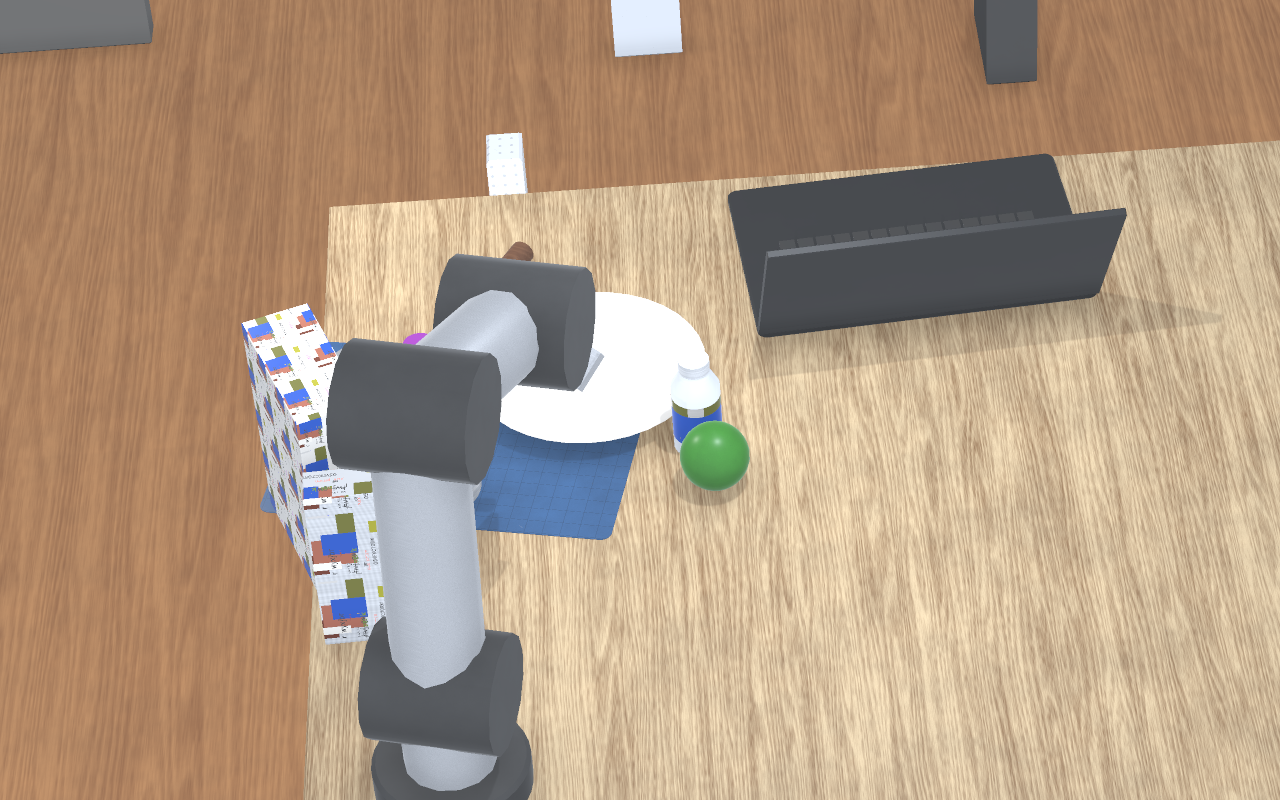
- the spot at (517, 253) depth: 384cm
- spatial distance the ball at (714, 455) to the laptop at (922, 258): 28cm
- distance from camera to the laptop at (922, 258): 360cm
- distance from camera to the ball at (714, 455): 354cm
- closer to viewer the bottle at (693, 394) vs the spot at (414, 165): the bottle at (693, 394)
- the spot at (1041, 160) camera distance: 393cm
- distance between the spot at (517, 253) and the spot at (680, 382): 34cm
